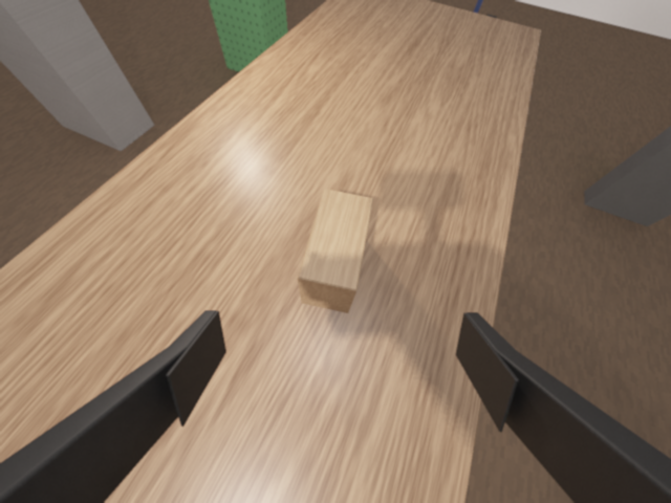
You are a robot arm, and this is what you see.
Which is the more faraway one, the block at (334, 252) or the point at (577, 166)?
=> The point at (577, 166) lies farther out.
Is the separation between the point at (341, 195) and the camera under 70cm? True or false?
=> True.
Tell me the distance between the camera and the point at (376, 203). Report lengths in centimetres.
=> I'd say 40.1cm.
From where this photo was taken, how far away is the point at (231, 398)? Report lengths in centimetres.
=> It's 26.9cm away.
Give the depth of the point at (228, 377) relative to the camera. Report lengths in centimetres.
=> The point at (228, 377) sits about 27.8cm away.
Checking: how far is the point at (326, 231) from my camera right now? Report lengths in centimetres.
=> 27.5cm or so.
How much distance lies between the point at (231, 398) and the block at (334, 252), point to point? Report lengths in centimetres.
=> Approximately 18.4cm.
